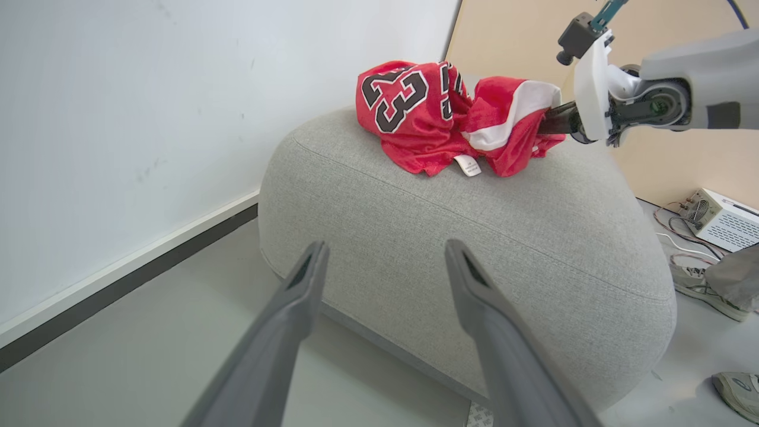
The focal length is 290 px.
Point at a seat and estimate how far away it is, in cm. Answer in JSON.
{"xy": [474, 237], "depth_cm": 31.5}
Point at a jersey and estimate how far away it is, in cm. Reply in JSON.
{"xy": [403, 112], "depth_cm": 32.3}
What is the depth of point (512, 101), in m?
0.323
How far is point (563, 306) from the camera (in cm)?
29.1
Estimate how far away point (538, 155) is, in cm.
39.8
